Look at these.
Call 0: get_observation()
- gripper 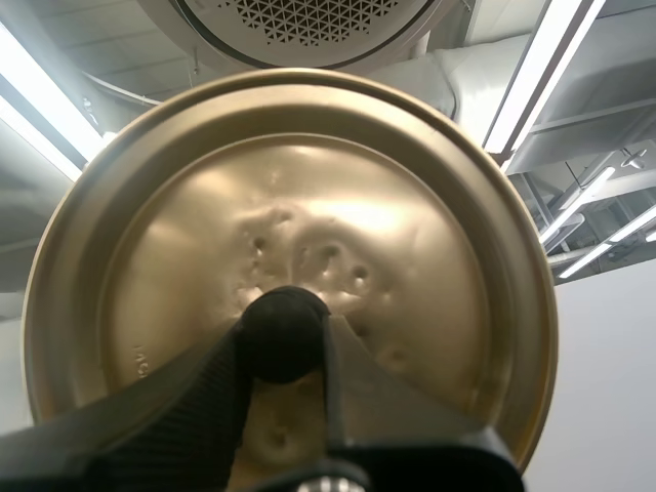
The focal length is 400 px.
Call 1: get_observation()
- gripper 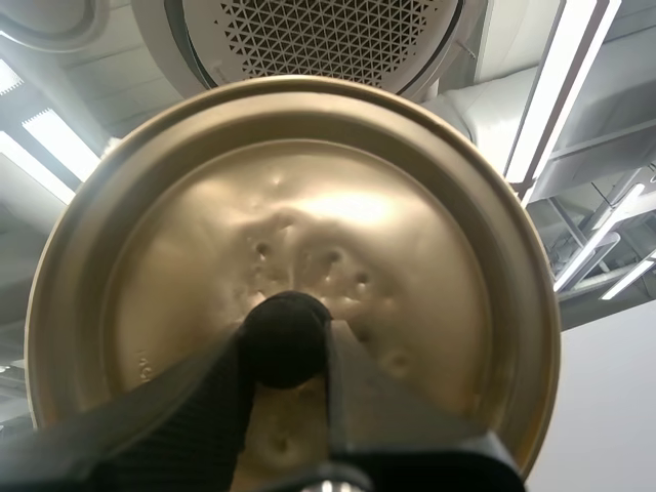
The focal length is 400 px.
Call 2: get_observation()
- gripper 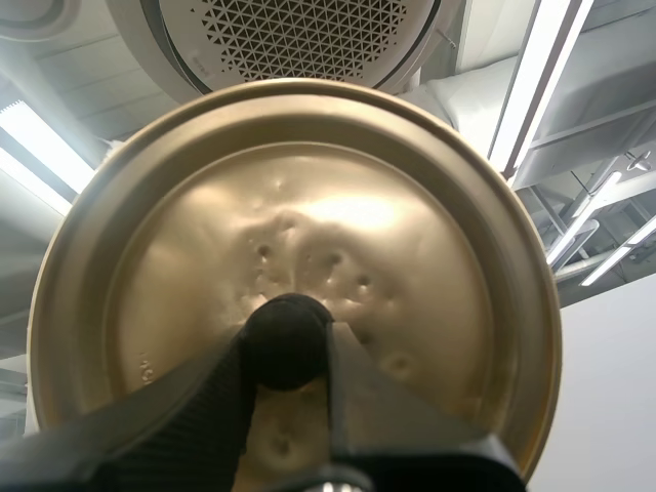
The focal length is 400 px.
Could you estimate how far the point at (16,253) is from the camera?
roughly 1.87 m
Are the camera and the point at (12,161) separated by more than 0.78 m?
yes
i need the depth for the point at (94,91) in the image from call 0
roughly 1.81 m
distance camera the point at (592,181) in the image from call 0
roughly 3.12 m
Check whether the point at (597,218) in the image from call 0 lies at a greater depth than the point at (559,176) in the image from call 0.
yes
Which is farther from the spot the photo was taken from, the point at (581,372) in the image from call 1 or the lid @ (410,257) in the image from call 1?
the point at (581,372) in the image from call 1
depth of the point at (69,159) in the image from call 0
roughly 1.54 m
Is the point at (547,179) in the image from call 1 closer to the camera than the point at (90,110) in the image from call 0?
no
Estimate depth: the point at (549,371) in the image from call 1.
roughly 0.13 m
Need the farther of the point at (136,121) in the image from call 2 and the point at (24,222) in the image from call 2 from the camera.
the point at (136,121) in the image from call 2
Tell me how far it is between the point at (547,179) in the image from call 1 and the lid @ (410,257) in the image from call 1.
roughly 2.61 m
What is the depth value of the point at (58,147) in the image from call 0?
roughly 1.48 m
